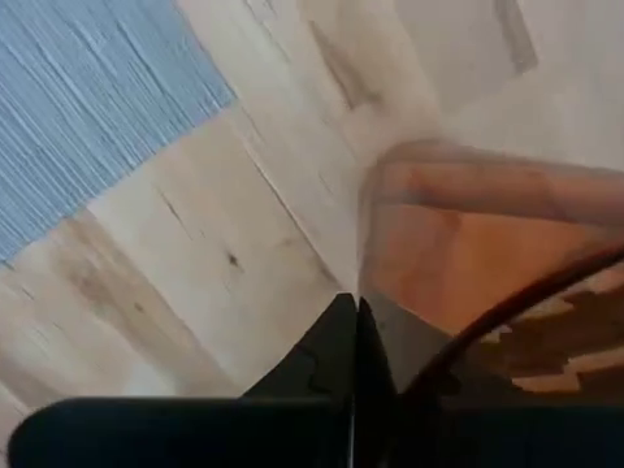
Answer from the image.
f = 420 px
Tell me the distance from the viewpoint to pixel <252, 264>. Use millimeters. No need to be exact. 224 mm
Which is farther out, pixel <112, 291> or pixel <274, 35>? Pixel <112, 291>
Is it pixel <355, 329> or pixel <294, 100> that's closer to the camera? Pixel <355, 329>
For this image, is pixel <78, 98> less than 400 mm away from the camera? Yep
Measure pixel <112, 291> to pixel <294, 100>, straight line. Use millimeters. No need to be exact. 146 mm
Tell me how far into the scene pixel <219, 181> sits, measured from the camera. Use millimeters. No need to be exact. 207 mm
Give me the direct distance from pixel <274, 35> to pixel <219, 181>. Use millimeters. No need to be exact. 71 mm
